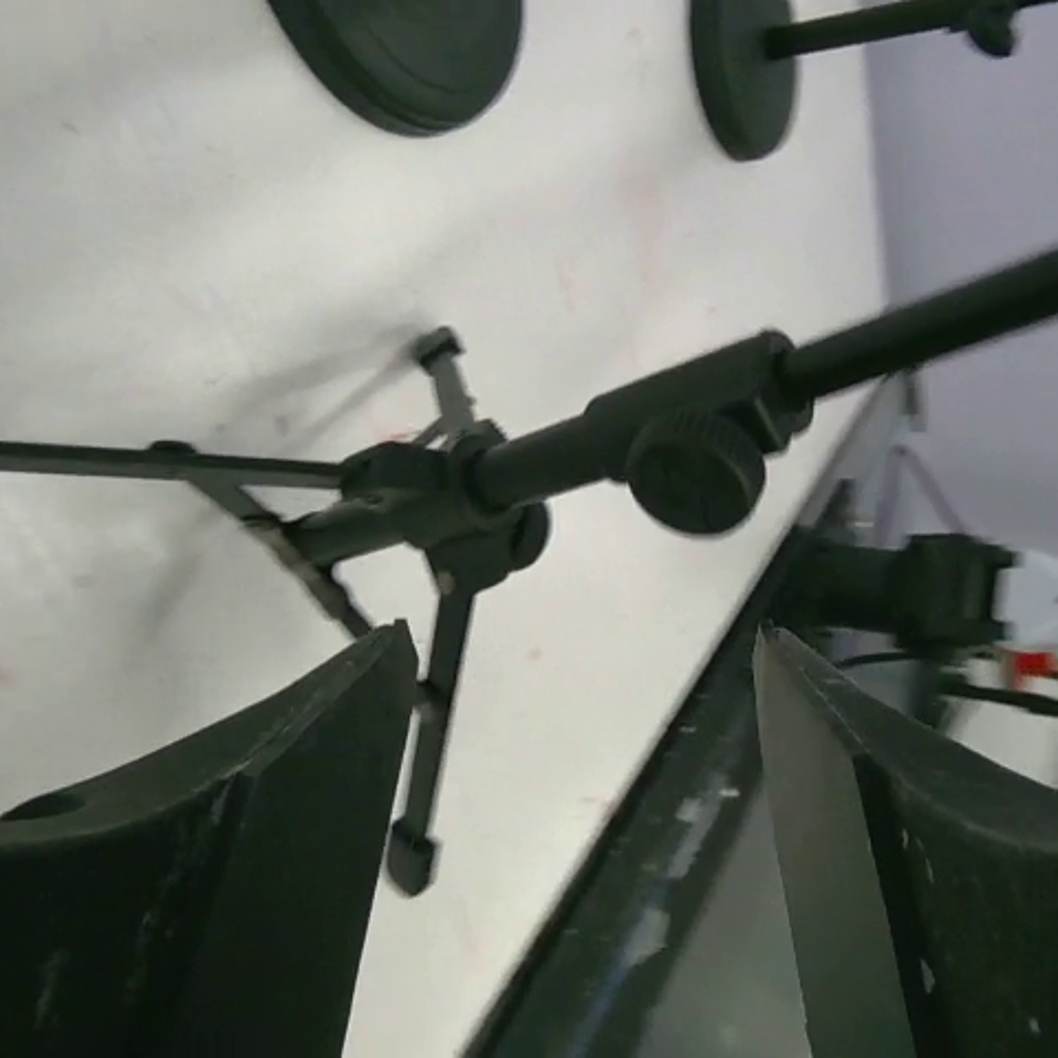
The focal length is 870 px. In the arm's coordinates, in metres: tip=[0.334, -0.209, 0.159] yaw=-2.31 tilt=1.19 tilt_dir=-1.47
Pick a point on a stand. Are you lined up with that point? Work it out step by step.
Stand: pixel (743, 42)
Going straight down, the gripper lands at: (130, 582)
Offset right in the picture: about 0.319 m
Offset up in the picture: about 0.245 m
Picture right, in the arm's axes = (cos(yaw), sin(yaw)) = (cos(-2.31), sin(-2.31)) = (-0.674, -0.739)
Picture up, in the arm's axes = (-sin(yaw), cos(yaw)) = (0.739, -0.674)
Move = offset right * picture right + offset up * picture up = 0.319 * (-0.674, -0.739) + 0.245 * (0.739, -0.674) = (-0.034, -0.401) m
New position = tip + move = (0.334, -0.209) + (-0.034, -0.401) = (0.300, -0.610) m
Length of the move = sqrt((-0.034)^2 + (-0.401)^2) = 0.402 m
Lined up (within 0.02 m)? 0.402 >= 0.02, so no
